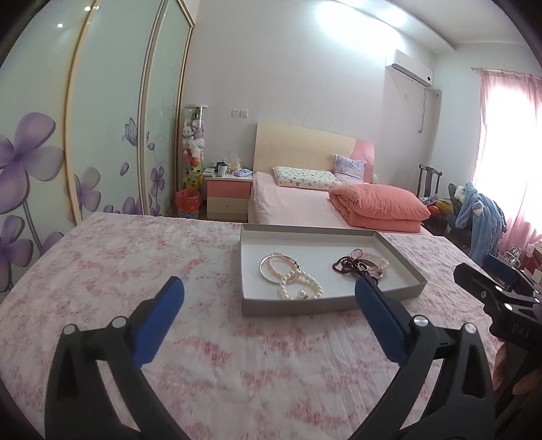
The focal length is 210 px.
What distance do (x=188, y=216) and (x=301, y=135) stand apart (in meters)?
1.49

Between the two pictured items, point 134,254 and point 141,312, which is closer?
point 141,312

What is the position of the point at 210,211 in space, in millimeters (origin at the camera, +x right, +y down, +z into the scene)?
(-622, -98, 2104)

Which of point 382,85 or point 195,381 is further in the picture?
point 382,85

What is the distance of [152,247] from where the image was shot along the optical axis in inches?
13.99

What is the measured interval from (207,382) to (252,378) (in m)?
0.05

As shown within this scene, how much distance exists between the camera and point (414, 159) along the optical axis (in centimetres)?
251.0

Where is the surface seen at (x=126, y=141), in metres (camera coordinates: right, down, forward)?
(-0.956, -0.522, 1.063)

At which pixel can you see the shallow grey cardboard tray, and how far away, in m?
(305,306), 0.252 m

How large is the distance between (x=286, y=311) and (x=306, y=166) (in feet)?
7.27

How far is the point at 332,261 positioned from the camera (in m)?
0.39

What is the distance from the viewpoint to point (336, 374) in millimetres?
178

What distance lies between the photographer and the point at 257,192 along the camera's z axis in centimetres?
175.2

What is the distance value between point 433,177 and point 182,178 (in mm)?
3227

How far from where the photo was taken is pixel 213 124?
81.22 inches

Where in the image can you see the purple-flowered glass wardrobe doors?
(112, 112)

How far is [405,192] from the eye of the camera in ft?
4.58

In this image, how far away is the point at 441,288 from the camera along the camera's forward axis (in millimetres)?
318

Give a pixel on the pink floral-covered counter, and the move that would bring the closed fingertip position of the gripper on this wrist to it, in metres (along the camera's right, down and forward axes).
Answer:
(136, 257), offset (-0.245, 0.033, 0.187)

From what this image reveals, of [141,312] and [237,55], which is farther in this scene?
[237,55]
